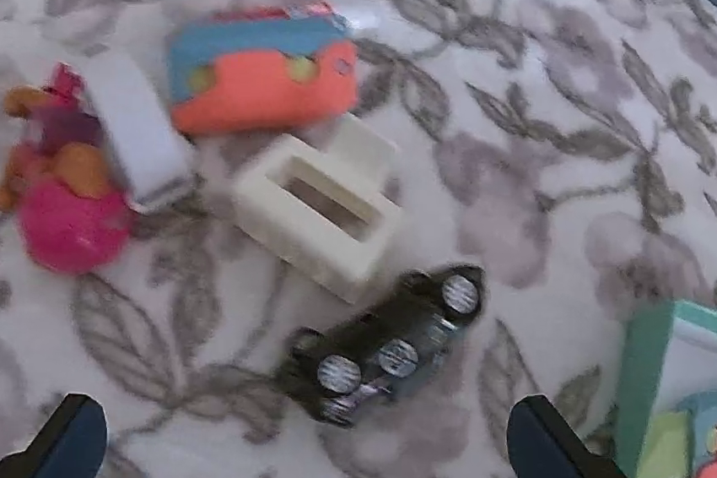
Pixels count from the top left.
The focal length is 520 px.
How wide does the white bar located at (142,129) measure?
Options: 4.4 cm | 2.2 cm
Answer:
2.2 cm
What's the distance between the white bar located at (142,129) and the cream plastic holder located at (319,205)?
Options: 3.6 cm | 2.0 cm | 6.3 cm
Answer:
6.3 cm
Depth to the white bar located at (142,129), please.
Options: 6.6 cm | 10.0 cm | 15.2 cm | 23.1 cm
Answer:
15.2 cm
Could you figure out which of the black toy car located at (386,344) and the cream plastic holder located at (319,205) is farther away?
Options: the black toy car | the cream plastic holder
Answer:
the cream plastic holder
